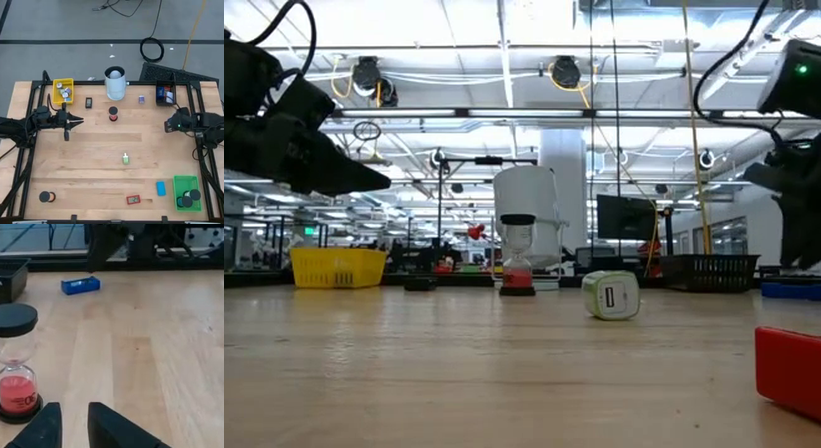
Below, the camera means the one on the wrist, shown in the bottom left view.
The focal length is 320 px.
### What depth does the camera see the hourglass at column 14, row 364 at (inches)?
about 9.9 in

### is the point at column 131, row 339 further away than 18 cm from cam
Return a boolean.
true

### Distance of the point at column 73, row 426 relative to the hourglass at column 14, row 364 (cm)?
about 7.5 cm

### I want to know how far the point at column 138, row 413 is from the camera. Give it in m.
about 0.292 m

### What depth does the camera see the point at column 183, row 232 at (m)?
about 0.978 m

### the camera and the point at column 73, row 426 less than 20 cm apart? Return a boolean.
false

